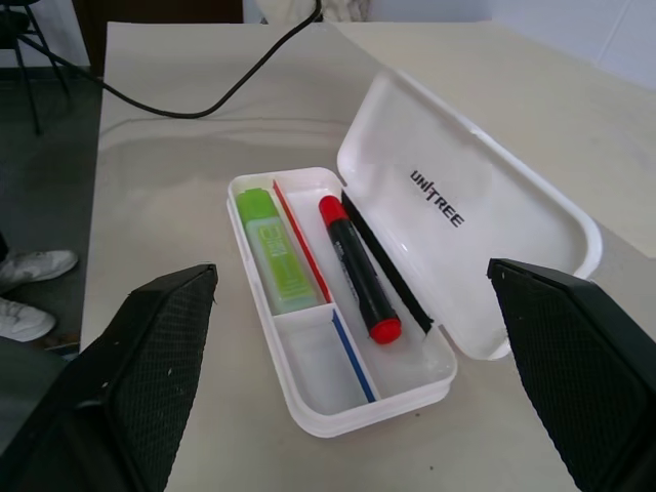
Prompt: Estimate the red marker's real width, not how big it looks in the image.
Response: About 0.7 in.

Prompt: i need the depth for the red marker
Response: About 8.7 in.

